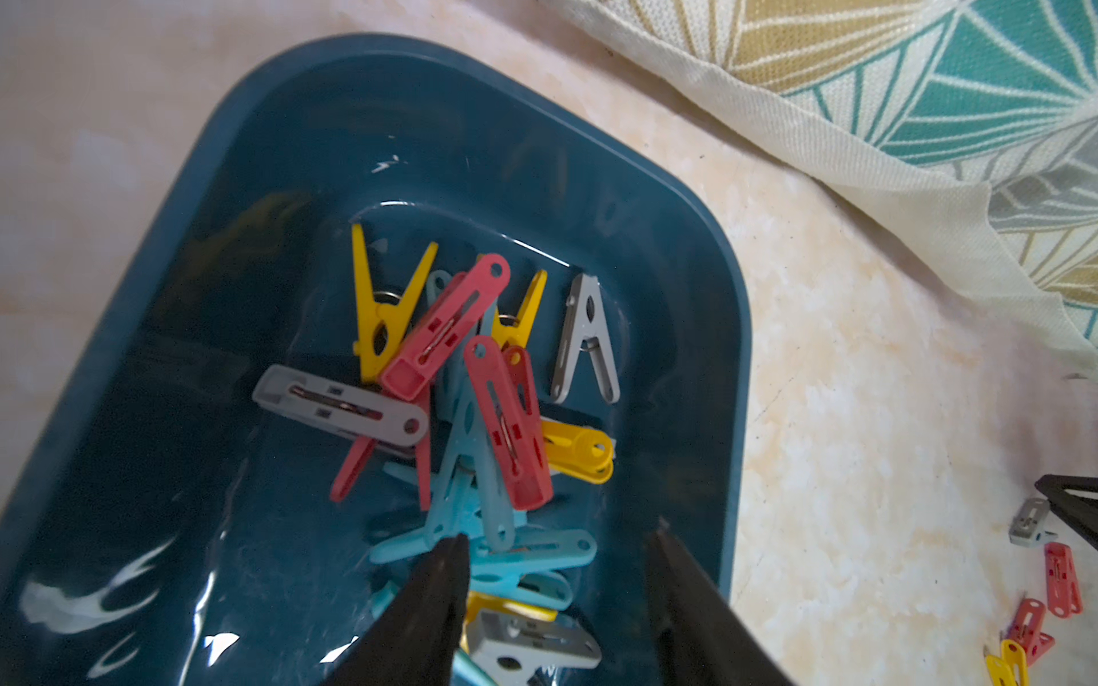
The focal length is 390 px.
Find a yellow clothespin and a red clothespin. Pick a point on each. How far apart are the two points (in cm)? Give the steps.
Yellow clothespin: pixel (577, 446), depth ≈ 13.9 cm
Red clothespin: pixel (501, 373), depth ≈ 12.6 cm
Difference in the image plane ≈ 3.6 cm
Depth difference = 13.9 - 12.6 = 1.3 cm
Straight-line distance = sqrt(difference in the image plane^2 + depth difference^2) = sqrt(3.6^2 + 1.3^2) = 3.8 cm
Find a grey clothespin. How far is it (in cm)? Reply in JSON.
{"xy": [585, 334], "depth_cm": 17.1}
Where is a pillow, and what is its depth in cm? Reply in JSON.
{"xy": [932, 103], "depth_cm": 14.4}
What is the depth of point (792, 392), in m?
0.241
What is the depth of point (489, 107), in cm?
11.7
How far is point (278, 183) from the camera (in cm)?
10.7
